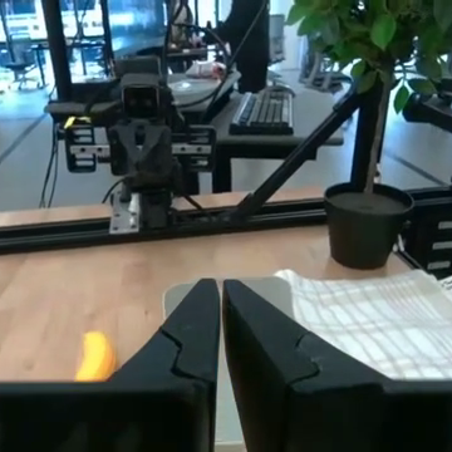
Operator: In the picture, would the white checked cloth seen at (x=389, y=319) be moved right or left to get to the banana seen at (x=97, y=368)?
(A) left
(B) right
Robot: (A)
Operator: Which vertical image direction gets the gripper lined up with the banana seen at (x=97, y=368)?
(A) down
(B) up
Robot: (A)
